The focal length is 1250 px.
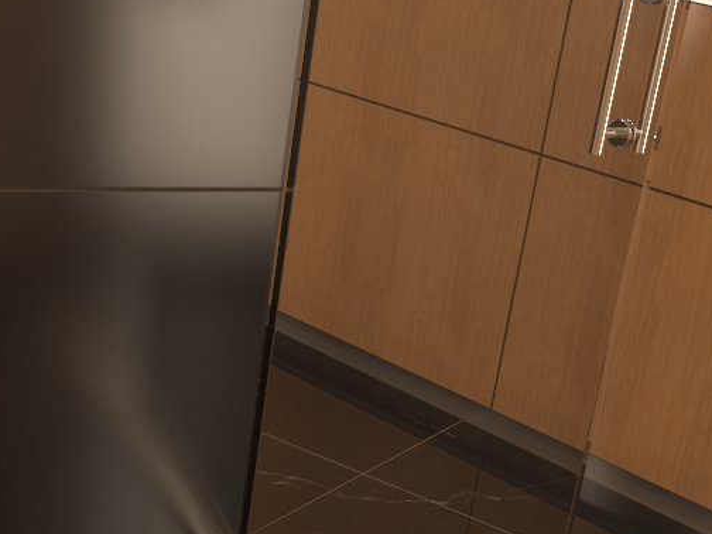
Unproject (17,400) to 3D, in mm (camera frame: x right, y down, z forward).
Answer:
(-667, 267, 2551)

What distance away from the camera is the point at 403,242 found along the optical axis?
2.52 metres

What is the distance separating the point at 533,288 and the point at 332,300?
53 cm

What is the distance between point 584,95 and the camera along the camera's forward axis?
86.5 inches

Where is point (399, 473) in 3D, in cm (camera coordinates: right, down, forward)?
(9, 43, 260)

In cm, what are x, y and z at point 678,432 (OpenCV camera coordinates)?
(92, 47, 349)

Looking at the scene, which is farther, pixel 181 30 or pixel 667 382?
pixel 667 382

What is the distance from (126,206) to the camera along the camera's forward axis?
8.39 ft

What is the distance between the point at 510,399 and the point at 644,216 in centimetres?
131

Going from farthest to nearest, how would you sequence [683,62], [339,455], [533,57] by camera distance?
[683,62] → [339,455] → [533,57]

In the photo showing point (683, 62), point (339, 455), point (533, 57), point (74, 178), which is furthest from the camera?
point (683, 62)

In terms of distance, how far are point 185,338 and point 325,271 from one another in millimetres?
335

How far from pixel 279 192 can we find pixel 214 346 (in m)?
0.37

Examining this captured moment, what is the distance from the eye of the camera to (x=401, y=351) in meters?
2.56

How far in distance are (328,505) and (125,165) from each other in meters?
0.85

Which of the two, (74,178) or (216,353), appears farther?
(216,353)

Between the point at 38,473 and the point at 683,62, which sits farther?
the point at 683,62

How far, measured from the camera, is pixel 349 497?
8.88 ft

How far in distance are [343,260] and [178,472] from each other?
63 cm

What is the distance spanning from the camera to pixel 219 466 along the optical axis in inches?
114

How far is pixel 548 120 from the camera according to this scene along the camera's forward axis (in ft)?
7.39

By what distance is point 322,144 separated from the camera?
2.65m

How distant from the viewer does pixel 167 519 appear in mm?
2854
